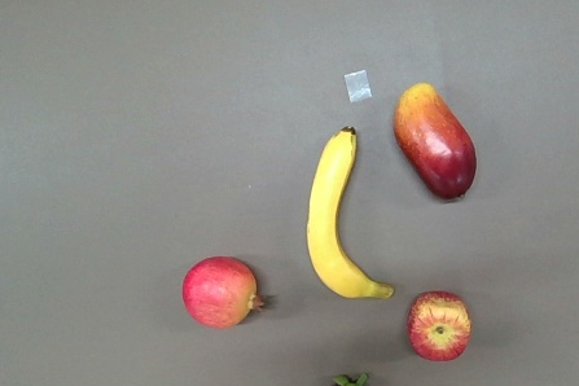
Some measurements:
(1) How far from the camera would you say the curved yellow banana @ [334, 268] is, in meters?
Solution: ~0.539 m.
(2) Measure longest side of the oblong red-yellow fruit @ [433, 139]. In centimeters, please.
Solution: ~11.7 cm.
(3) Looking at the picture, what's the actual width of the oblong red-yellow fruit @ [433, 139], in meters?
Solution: ~0.061 m.
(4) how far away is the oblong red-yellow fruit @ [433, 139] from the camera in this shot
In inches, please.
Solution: ~19.3 in.
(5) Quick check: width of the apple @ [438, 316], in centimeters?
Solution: ~6.3 cm.
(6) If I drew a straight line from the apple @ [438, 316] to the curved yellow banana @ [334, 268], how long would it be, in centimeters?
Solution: ~12.0 cm.
